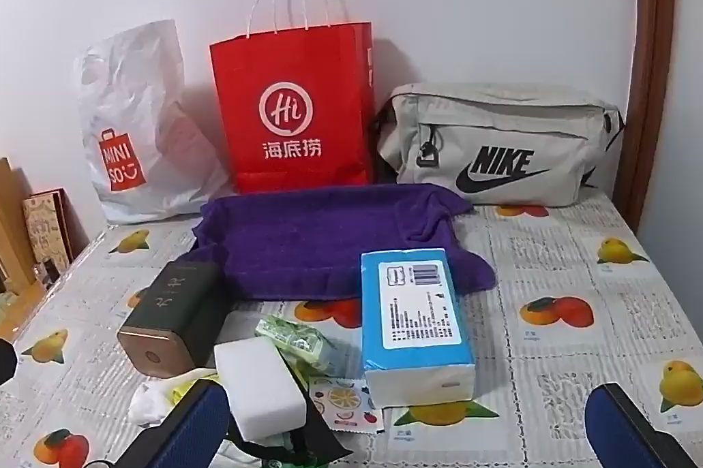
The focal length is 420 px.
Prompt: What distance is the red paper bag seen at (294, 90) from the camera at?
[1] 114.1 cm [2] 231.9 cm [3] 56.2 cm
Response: [3] 56.2 cm

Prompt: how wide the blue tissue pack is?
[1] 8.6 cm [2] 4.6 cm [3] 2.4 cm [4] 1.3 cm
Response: [1] 8.6 cm

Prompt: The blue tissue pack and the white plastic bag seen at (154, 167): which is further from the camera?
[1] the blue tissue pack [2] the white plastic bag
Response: [2] the white plastic bag

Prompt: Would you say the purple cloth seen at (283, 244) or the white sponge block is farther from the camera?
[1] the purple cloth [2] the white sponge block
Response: [1] the purple cloth

